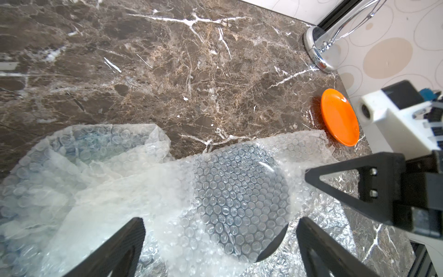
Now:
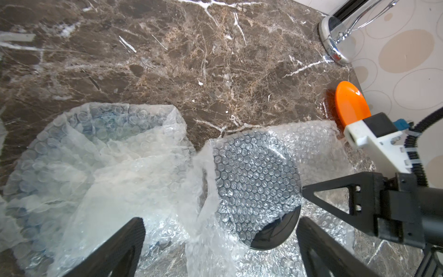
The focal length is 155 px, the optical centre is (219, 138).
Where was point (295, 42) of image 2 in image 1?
[280, 53]
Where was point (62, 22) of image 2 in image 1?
[47, 47]
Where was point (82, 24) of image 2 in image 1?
[68, 48]
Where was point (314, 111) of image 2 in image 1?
[300, 119]
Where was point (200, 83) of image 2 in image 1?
[185, 98]
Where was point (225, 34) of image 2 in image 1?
[210, 50]
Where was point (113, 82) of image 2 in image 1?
[98, 103]
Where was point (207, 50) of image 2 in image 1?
[192, 66]
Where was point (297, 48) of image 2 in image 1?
[282, 58]
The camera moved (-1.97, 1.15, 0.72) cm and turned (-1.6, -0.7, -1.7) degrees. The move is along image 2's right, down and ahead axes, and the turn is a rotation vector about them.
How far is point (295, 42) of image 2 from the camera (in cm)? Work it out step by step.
In image 1: (280, 53)
Lens distortion: small, but non-square pixels can throw off triangulation
Depth ≈ 38.1 cm
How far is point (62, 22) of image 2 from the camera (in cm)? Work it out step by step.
In image 1: (47, 47)
Lens distortion: small, but non-square pixels can throw off triangulation
Depth ≈ 17.6 cm
